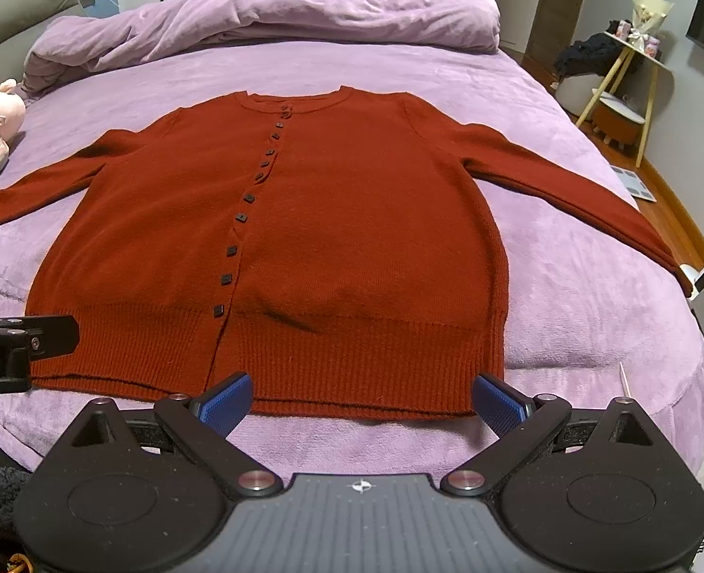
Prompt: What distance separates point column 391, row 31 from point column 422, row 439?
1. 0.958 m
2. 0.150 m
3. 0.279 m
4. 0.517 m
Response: 1

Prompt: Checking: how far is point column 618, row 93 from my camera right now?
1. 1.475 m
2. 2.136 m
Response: 1

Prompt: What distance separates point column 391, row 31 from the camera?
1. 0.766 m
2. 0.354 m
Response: 1

